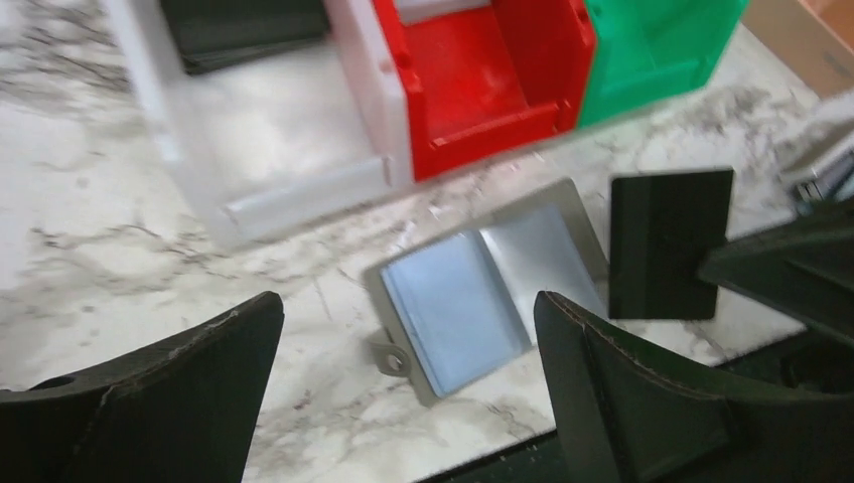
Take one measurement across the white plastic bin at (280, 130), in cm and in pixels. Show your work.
Physical size ≈ 11.8 cm
Edges: (152, 129), (388, 49)
Apparent size = √((388 - 152)² + (129 - 49)²) = 249 px
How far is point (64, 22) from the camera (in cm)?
25.9
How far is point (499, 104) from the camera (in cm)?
31.8
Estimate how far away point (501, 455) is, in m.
0.31
